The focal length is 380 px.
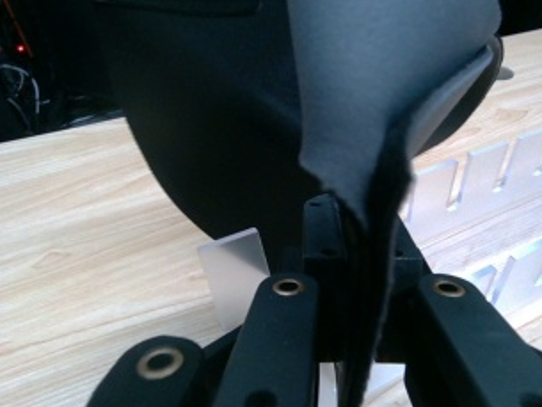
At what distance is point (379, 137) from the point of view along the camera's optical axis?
0.07 m

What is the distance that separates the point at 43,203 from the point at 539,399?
333mm

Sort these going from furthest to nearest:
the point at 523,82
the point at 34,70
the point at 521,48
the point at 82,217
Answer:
the point at 34,70 > the point at 521,48 > the point at 523,82 > the point at 82,217

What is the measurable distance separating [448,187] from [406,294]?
0.16 meters

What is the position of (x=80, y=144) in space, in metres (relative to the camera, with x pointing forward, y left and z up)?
(0.368, 0.172, 0.054)

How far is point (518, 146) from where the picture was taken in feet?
0.70

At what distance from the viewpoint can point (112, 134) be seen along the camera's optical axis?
1.245 ft

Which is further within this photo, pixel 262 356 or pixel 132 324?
pixel 132 324

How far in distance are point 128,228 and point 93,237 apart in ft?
0.08

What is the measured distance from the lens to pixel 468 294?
0.221 ft

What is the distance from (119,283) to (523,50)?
546 millimetres

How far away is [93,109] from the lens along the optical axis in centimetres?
171.2

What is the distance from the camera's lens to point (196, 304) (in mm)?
225

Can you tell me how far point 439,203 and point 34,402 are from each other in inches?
9.20

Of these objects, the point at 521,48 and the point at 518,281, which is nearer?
the point at 518,281

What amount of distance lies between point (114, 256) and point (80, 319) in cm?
4.6

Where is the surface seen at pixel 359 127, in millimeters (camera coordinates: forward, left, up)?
(68, -16, 14)

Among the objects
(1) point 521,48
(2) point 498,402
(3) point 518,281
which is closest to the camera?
(2) point 498,402

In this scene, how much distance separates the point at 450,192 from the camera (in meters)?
0.22

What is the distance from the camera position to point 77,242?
0.890 ft

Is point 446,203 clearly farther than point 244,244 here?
Yes

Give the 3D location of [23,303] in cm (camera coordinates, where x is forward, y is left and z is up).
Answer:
(23.7, 14.3, -5.8)

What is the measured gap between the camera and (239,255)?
0.17 meters
